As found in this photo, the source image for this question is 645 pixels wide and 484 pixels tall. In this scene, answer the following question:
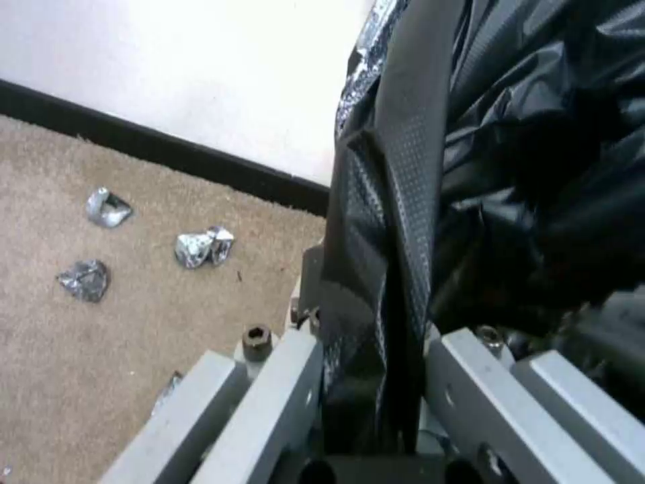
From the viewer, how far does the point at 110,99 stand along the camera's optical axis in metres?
0.541

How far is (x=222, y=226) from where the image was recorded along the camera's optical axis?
577 mm

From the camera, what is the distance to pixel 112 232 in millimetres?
511

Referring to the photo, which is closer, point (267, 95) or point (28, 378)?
point (28, 378)

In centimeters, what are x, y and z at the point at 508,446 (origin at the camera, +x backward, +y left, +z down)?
(-6.7, -3.9, 3.1)

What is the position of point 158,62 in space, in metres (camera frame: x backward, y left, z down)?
(-0.498, 0.248, -0.210)

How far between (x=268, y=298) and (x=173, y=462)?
1.555ft

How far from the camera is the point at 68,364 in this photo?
414mm

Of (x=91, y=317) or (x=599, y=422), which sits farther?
(x=91, y=317)

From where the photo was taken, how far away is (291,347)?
9.0cm

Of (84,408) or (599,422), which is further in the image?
(84,408)

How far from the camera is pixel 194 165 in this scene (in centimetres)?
59.9

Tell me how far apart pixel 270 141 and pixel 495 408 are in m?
0.541

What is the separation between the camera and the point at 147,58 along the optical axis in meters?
0.496

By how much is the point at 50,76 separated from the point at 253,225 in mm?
370

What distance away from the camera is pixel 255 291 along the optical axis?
53.5 centimetres

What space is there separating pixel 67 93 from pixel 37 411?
0.381 metres

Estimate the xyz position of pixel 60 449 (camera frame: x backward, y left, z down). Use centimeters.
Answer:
(-38.0, 30.5, 17.9)

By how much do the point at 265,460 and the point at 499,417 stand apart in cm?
5.0

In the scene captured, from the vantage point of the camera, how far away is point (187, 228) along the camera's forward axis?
0.554 metres

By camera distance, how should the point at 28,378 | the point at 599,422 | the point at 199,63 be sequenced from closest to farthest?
1. the point at 599,422
2. the point at 28,378
3. the point at 199,63

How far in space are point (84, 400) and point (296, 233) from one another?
1.193ft

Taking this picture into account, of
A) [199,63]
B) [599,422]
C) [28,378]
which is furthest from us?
[199,63]
